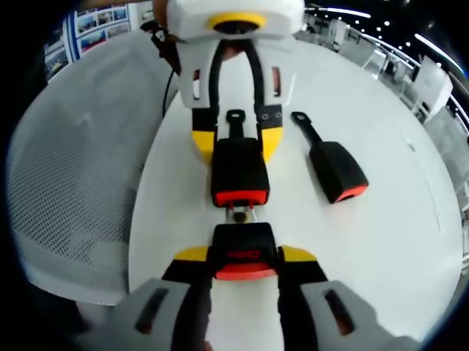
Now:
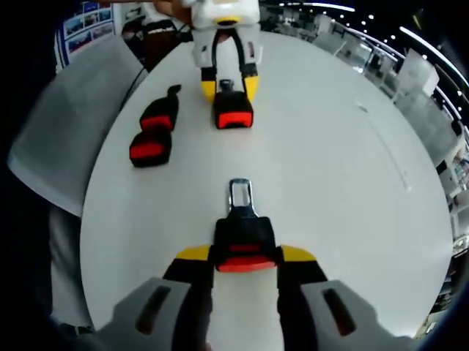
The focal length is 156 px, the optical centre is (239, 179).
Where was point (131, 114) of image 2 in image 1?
[175, 149]
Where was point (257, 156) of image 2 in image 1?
[359, 236]
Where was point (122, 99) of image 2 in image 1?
[152, 118]
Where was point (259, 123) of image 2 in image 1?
hidden
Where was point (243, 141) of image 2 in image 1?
[347, 217]
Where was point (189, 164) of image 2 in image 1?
hidden
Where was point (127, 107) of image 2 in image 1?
[163, 133]
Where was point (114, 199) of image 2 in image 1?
hidden
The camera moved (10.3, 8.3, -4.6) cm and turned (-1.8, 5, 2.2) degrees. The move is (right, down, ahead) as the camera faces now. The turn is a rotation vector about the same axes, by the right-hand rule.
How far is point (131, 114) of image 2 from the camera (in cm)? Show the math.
In image 1: (175, 149)
Lens distortion: too large to triangulate
Depth ~ 22.1 cm
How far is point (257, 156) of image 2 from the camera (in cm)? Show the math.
In image 1: (359, 236)
Lens distortion: too large to triangulate
Depth ~ 18.7 cm
